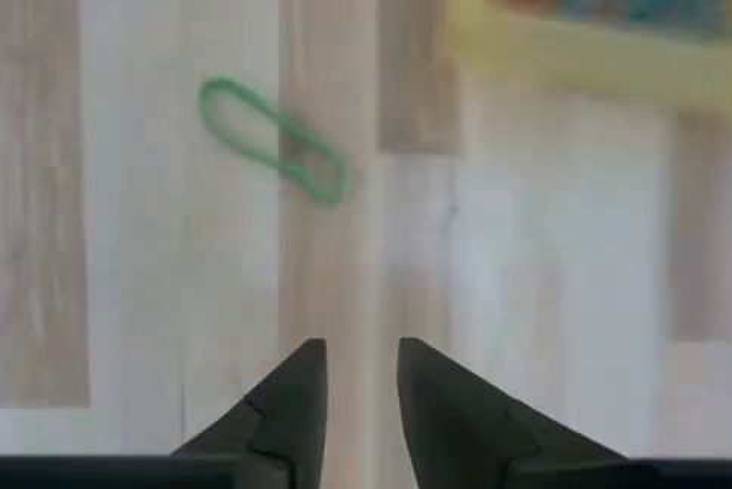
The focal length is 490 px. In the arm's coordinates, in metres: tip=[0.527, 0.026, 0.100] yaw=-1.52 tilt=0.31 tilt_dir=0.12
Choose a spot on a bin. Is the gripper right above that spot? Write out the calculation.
Bin: at (617, 55)
Where the gripper would land: (345, 303)
Gap right in the image ≈ 0.117 m
Gap up in the image ≈ 0.108 m
Image right, in the arm's axes = (cos(yaw), sin(yaw)) = (cos(-1.52), sin(-1.52)) = (0.051, -0.999)
Image up, in the arm's axes = (-sin(yaw), cos(yaw)) = (0.999, 0.051)
Move = gap right * image right + gap up * image up = 0.117 * (0.051, -0.999) + 0.108 * (0.999, 0.051) = (0.114, -0.111) m
Target = tip + move = (0.527, 0.026) + (0.114, -0.111) = (0.641, -0.085) m
Length of the move = sqrt(0.114^2 + (-0.111)^2) = 0.159 m
Lined up (within 0.02 m)? 0.159 >= 0.02, so no
